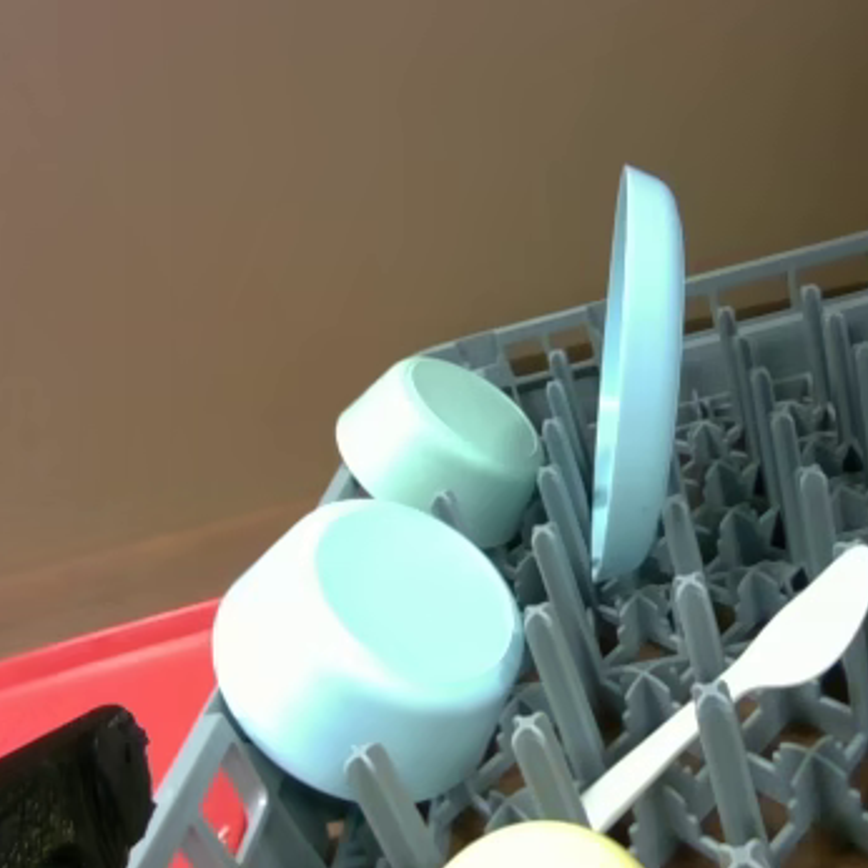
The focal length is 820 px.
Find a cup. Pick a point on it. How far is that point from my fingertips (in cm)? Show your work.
Where the fingertips would meet: at (529, 748), depth ≈ 9.5 cm
Cup: at (370, 625), depth ≈ 27.6 cm
Forward = object depth - fingertip depth = 27.6 - 9.5 = 18.1 cm
Right of the fingertips ≈ -5.5 cm
Down from the fingertips ≈ 2.5 cm
Total distance = √(forward² + right² + down²) = √(18.1² + (-5.5)² + 2.5²) = 19.1 cm
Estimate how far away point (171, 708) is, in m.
0.450
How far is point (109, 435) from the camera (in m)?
0.639
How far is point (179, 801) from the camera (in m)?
0.240
